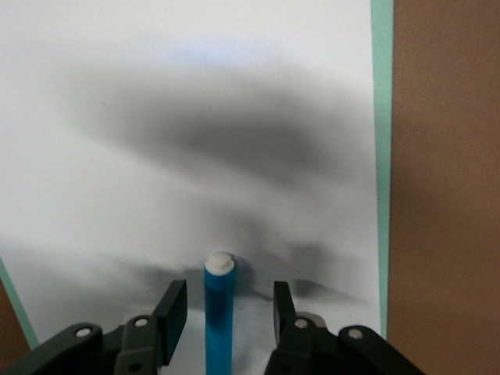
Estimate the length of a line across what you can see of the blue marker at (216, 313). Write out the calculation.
Actual span ≈ 1.5 cm
Edges: (205, 313), (232, 313)
Apparent span = 232 - 205 = 27 px
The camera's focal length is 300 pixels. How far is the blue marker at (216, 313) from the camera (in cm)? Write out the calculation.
Distance = focal length * actual span / apparent span = 300 * 1.5 / 27 = 16.7 cm
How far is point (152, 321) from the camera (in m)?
0.117
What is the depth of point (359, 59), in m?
0.132
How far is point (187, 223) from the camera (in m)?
0.159
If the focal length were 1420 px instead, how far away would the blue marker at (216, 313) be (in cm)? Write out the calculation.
Distance = focal length * actual span / apparent span = 1420 * 1.5 / 27 = 78.9 cm
